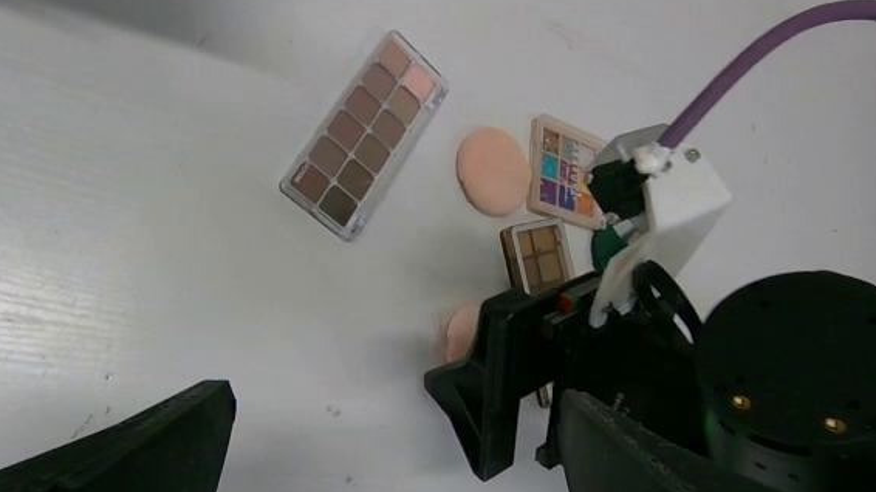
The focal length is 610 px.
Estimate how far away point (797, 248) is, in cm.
62.9
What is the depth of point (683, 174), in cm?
23.6
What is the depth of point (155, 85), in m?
0.30
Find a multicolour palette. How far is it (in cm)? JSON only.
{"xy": [562, 150], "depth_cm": 44.8}
